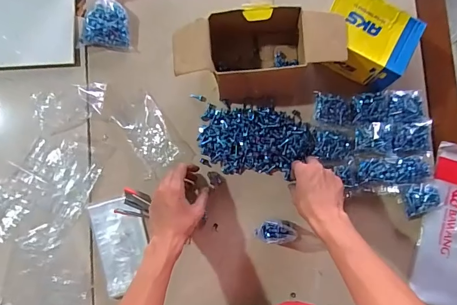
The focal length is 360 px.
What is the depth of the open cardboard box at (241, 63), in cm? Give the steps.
Edges: (173, 63), (346, 52)
Real size ~ 28.5 cm
Size in the image = sqrt((346 - 173)**2 + (63 - 52)**2) = 173 px
Distance from the camera = focal length * real size / size in the image = 360 * 28.5 / 173 = 59.3 cm
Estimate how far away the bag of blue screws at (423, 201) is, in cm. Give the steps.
Edges: (402, 203), (440, 194)
Real size ~ 6.7 cm
Size in the image = sqrt((440 - 402)**2 + (203 - 194)**2) = 39 px
Distance from the camera = focal length * real size / size in the image = 360 * 6.7 / 39 = 61.8 cm
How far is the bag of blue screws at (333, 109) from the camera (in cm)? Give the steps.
Edges: (313, 109), (354, 109)
Real size ~ 7.0 cm
Size in the image = 354 - 313 = 41 px
Distance from the camera = focal length * real size / size in the image = 360 * 7.0 / 41 = 61.5 cm
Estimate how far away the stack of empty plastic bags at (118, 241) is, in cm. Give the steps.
Edges: (97, 203), (120, 298)
Real size ~ 16.2 cm
Size in the image = sqrt((120 - 97)**2 + (298 - 203)**2) = 98 px
Distance from the camera = focal length * real size / size in the image = 360 * 16.2 / 98 = 59.5 cm
